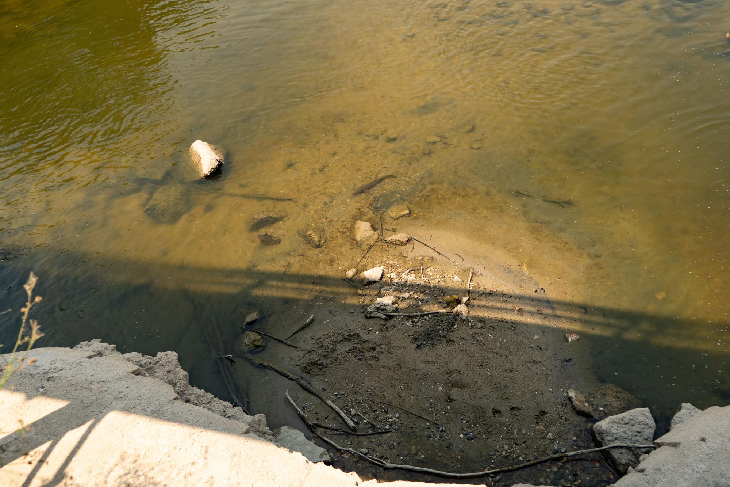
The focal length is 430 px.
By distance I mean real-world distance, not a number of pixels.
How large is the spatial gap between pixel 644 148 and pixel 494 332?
15.4ft

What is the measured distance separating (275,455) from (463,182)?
5267 mm

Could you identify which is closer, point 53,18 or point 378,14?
point 378,14

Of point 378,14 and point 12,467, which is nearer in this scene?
point 12,467

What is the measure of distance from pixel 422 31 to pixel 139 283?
8.44 metres

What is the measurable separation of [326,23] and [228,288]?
835 cm

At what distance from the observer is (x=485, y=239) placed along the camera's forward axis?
634 centimetres

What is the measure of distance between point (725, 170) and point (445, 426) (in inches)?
242

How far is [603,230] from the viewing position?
628cm

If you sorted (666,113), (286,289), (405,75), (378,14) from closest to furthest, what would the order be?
(286,289)
(666,113)
(405,75)
(378,14)

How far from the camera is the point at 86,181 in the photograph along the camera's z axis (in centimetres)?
824

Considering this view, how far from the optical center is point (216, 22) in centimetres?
1220

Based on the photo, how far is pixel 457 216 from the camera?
22.1ft

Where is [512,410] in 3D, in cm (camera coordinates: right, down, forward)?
(152, 171, 446)

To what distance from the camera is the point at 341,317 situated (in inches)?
219

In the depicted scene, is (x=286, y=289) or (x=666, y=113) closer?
(x=286, y=289)

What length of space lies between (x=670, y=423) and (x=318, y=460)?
3.46 metres

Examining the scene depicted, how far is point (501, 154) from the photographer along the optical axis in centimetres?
765

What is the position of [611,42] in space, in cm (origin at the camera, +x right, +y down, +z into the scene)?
(530, -432, 935)

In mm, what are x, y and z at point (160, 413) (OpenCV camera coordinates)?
(-1727, 1427, 3662)

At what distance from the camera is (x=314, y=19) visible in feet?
38.5

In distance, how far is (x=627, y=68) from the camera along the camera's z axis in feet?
28.7

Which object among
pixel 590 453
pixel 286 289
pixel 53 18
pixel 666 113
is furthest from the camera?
pixel 53 18
